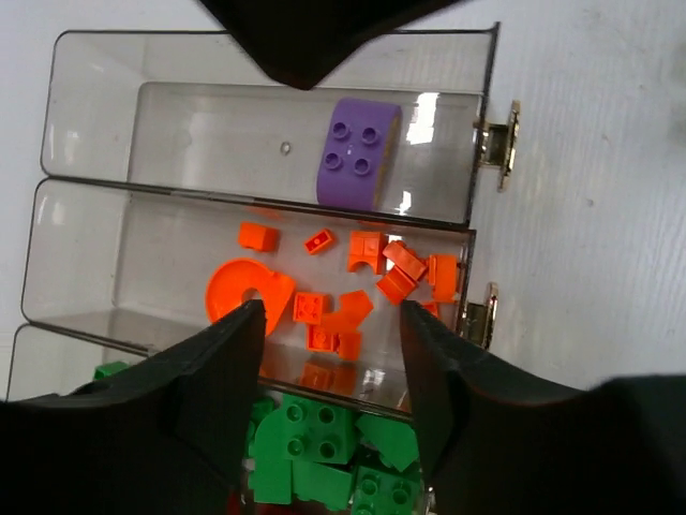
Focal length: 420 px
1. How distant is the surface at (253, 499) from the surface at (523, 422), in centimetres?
About 20.7 cm, straight-line.
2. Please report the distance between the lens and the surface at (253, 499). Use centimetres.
Depth: 21.1 cm.
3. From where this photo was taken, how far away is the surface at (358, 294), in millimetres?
Somewhere near 230 mm.
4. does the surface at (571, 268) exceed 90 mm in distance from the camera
yes
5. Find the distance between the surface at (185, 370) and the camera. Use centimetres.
It's roughly 8.4 cm from the lens.
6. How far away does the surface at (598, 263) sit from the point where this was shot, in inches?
About 8.1 in.
